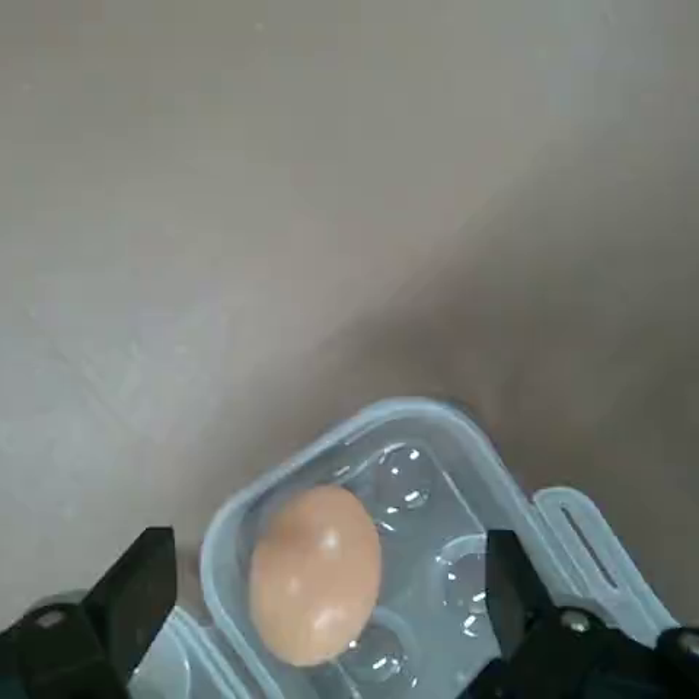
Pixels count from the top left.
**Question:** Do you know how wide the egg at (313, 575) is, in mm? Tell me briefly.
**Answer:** From the image, the width of the egg at (313, 575) is estimated at 43 mm.

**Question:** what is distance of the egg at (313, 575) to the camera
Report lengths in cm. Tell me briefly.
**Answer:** From the lens, the egg at (313, 575) is about 17.6 cm away.

